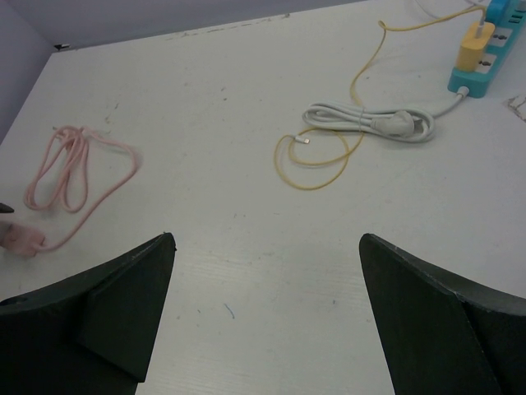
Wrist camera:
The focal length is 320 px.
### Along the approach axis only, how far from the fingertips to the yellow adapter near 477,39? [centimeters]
32.4 centimeters

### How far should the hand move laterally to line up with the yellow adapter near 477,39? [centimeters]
25.7 centimeters to the right

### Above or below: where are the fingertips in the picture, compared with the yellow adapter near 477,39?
below

